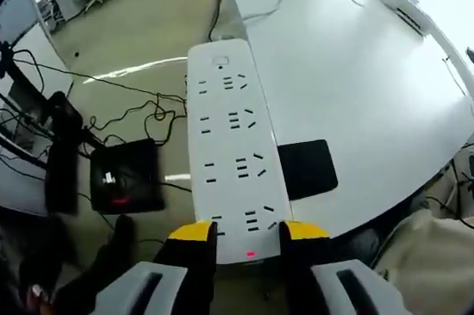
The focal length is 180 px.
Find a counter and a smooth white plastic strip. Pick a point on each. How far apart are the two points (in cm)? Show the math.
Counter: pixel (362, 88), depth ≈ 21.4 cm
Smooth white plastic strip: pixel (231, 148), depth ≈ 14.6 cm
Gap across the image ≈ 19.6 cm
Depth gap = 21.4 - 14.6 = 6.8 cm
Straight-line distance = sqrt(gap across the image^2 + depth gap^2) = sqrt(19.6^2 + 6.8^2) = 20.7 cm
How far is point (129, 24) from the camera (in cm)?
138.4
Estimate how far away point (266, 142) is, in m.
0.15
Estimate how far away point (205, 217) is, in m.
0.12
